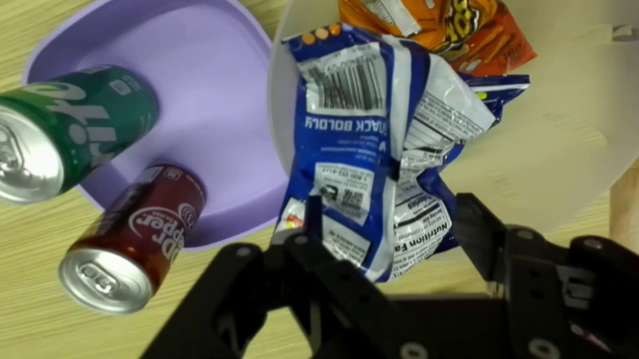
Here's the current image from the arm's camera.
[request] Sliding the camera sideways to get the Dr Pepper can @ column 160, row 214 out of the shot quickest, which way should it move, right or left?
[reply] right
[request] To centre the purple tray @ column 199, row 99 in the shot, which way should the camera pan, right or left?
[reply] left
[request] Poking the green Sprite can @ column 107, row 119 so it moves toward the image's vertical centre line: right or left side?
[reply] left
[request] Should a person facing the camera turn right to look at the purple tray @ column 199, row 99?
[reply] yes
